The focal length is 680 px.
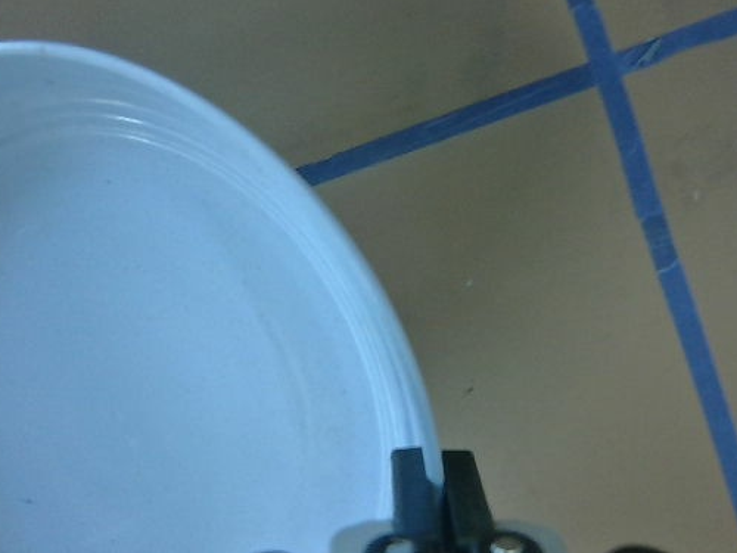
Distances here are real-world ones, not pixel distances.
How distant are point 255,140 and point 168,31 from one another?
0.16 meters

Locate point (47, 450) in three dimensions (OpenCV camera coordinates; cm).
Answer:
(-9.1, 4.9, 19.8)

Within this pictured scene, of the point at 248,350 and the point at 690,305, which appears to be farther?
the point at 690,305

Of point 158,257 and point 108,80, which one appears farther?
point 158,257

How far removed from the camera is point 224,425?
18.7 centimetres

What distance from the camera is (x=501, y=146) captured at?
278mm

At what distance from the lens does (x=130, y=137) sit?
168 millimetres

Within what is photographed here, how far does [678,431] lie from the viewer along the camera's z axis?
287mm

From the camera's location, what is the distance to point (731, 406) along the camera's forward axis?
28.2 cm

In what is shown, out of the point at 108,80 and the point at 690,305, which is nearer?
the point at 108,80

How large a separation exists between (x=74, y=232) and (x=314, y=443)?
0.277 ft

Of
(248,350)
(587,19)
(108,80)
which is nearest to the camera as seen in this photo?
(108,80)

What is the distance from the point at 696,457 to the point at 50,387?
24.9 cm

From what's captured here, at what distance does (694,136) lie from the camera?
26.6cm

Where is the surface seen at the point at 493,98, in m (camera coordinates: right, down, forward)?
(0.051, -0.073, 0.276)

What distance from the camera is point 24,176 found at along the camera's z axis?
17.9cm

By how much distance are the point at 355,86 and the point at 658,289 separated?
0.492 ft

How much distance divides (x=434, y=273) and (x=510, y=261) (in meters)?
0.03

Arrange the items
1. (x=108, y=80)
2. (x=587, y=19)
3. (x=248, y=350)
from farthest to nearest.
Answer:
(x=587, y=19)
(x=248, y=350)
(x=108, y=80)

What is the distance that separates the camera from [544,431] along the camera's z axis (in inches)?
11.59

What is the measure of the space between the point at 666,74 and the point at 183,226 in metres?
0.20

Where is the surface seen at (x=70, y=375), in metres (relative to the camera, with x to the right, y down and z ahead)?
(-0.083, 0.027, 0.194)

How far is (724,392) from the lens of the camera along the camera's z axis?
281mm
